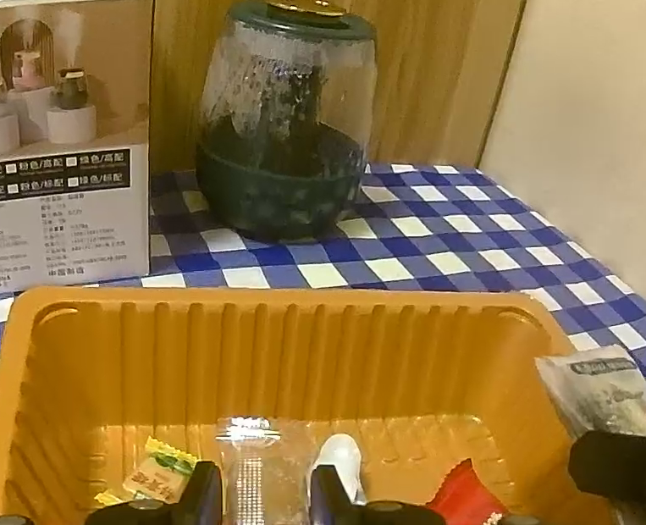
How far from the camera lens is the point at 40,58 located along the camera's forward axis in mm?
295

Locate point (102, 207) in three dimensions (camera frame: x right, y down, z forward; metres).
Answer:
(-0.131, -0.034, 0.360)

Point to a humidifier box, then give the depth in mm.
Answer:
[31,128], 314 mm

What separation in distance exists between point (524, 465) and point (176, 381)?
0.600 ft

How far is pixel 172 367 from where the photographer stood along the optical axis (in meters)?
0.290

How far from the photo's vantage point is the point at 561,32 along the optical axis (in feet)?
1.859

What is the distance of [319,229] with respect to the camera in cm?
46.9

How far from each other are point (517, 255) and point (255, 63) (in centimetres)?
27.5

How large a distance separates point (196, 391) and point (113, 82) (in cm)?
17.1

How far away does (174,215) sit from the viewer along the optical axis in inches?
18.56

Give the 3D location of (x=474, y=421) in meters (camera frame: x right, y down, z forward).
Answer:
(0.087, 0.088, 0.342)

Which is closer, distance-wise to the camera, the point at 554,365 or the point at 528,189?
the point at 554,365

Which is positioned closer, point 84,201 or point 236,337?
point 236,337

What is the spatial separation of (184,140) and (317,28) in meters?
0.168

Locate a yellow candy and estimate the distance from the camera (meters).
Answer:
[162, 465], 0.264 meters

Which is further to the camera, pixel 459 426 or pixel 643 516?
pixel 459 426

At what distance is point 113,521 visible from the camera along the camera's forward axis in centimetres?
8.8

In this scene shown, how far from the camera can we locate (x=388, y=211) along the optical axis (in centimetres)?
54.5

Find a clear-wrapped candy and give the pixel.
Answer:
[258,488]

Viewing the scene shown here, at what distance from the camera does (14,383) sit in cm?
21.8
